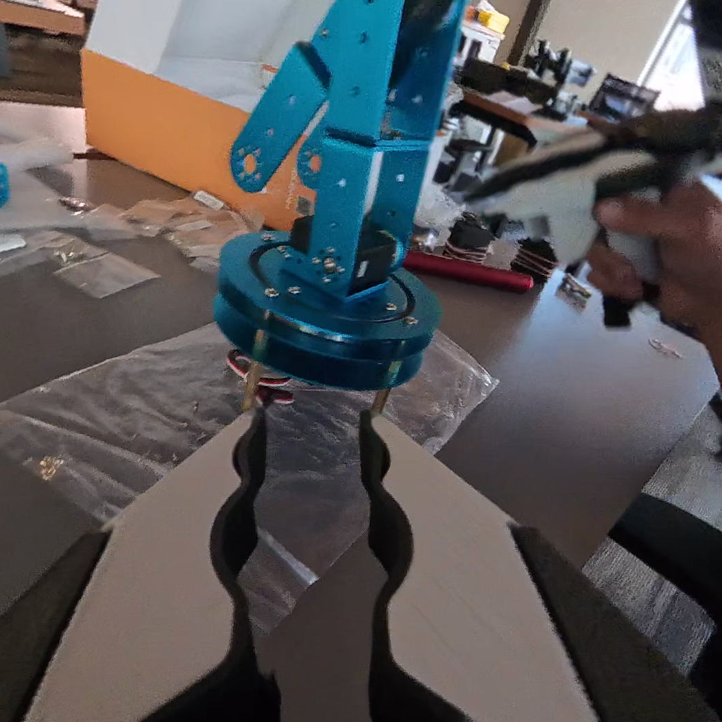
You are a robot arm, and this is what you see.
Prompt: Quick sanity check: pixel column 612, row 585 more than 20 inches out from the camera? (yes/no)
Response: Yes.

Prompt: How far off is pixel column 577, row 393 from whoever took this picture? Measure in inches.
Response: Roughly 18 inches.

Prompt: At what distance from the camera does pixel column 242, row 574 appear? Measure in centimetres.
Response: Roughly 21 centimetres.

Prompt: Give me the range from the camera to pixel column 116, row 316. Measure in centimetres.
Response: Roughly 35 centimetres.

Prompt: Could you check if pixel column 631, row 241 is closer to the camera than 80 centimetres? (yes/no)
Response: Yes.

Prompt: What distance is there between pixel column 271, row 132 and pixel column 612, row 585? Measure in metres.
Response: Roughly 1.49 metres.

